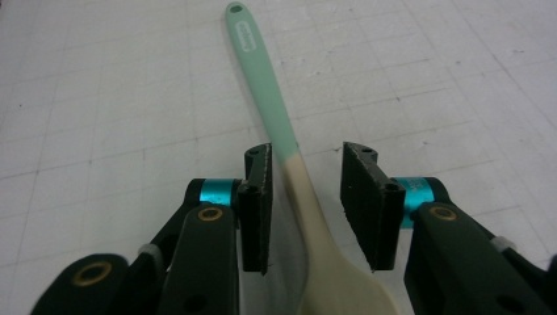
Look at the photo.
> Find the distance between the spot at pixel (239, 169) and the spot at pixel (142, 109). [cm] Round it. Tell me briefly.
My estimate is 6 cm.
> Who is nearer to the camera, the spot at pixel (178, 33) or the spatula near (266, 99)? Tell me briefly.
The spatula near (266, 99) is nearer.
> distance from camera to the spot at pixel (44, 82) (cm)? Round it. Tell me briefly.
The spot at pixel (44, 82) sits about 15 cm away.
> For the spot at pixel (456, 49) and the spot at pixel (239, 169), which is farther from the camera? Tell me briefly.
The spot at pixel (456, 49) is farther.
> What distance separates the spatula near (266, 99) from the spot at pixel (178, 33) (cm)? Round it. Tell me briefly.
Close to 7 cm.
